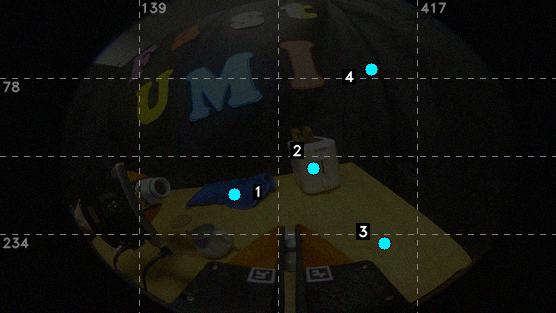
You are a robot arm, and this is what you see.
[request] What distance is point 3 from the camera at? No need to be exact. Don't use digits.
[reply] One hundred sixty-eight millimetres
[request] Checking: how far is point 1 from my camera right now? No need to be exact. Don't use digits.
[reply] Five hundred twenty millimetres
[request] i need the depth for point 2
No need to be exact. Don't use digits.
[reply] Four hundred fifteen millimetres
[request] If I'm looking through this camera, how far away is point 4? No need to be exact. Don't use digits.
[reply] Four hundred seventy-five millimetres
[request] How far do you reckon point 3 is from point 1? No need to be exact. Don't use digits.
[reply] Four hundred eighty-three millimetres
